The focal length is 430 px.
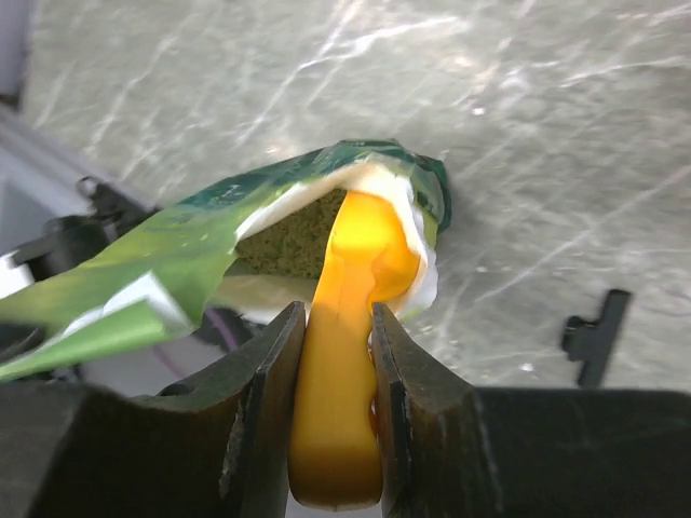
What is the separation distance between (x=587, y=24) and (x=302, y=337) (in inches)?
13.72

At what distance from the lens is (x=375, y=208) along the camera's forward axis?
18.9cm

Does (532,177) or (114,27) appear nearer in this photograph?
(532,177)

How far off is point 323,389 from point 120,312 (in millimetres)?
89

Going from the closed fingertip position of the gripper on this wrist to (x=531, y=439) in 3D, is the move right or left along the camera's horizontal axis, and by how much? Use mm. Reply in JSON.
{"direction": "right", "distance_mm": 18}

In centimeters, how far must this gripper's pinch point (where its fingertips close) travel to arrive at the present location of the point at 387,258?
3.6

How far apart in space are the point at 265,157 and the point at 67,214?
1.018 ft

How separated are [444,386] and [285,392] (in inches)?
1.58

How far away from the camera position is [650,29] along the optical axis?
315mm

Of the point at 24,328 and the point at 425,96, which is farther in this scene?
the point at 425,96

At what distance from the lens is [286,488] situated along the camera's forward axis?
0.329 feet

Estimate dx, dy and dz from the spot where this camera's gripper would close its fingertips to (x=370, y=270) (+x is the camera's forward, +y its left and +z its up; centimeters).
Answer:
(0.9, -1.2, 1.3)

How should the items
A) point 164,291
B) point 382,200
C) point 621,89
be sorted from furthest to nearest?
point 621,89 → point 382,200 → point 164,291

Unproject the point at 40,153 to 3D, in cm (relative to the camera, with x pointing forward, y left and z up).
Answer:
(54.6, 40.8, 13.4)

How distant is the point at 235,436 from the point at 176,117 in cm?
47.7

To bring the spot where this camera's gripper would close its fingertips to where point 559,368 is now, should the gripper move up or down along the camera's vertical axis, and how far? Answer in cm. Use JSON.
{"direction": "down", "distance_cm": 8.8}

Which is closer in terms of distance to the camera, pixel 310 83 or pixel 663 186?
pixel 663 186

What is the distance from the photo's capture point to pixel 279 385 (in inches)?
3.54

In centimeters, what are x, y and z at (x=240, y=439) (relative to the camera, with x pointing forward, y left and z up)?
(6.5, 1.8, -2.8)

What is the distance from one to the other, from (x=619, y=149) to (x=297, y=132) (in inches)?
11.32

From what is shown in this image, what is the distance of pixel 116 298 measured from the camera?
6.31 inches

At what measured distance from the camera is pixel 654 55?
31.8 centimetres

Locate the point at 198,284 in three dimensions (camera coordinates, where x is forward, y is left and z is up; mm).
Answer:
(160, 59, -10)

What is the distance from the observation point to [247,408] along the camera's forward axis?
0.070 metres

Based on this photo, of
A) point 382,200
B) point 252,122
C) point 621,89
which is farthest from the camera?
point 252,122

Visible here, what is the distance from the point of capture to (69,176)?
21.22 inches

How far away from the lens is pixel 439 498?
4.5 cm
